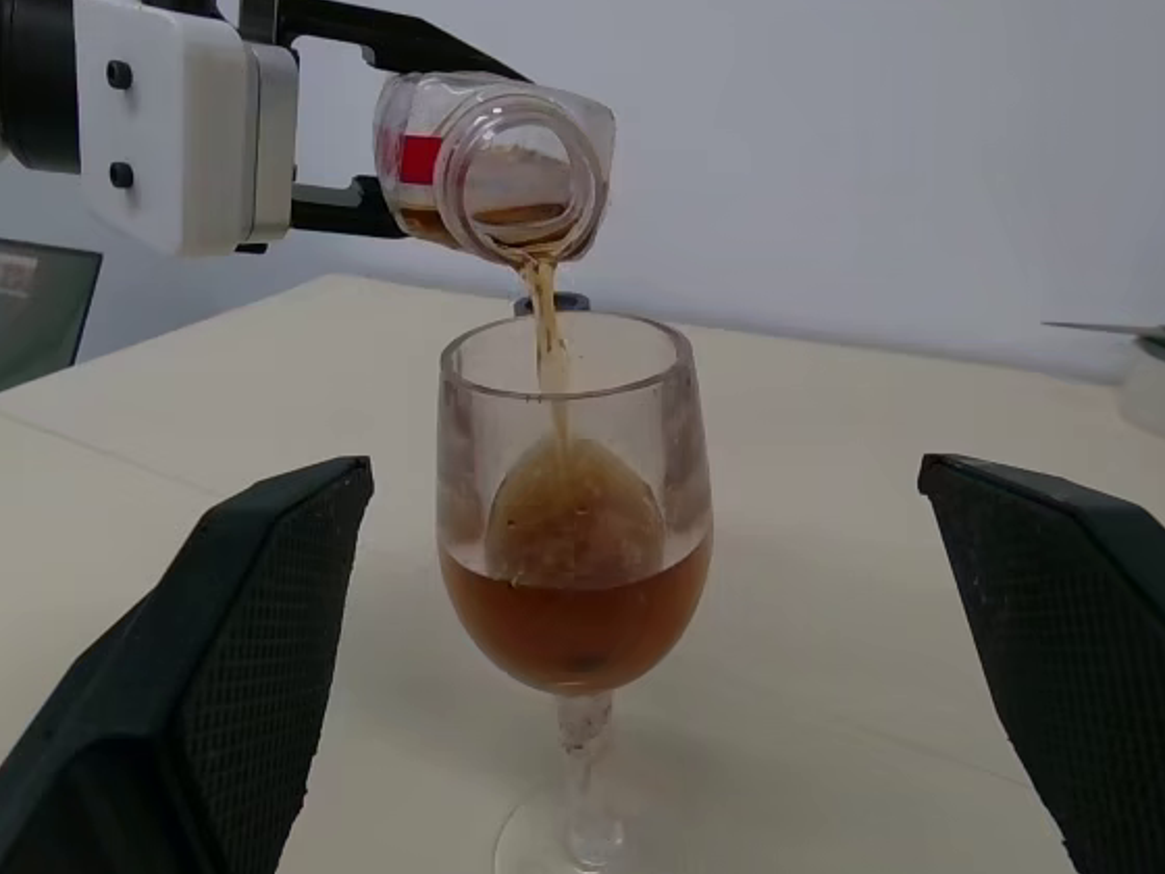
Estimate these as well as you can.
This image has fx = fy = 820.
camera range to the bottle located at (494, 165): 18.6 centimeters
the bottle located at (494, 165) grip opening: 5.6 centimeters
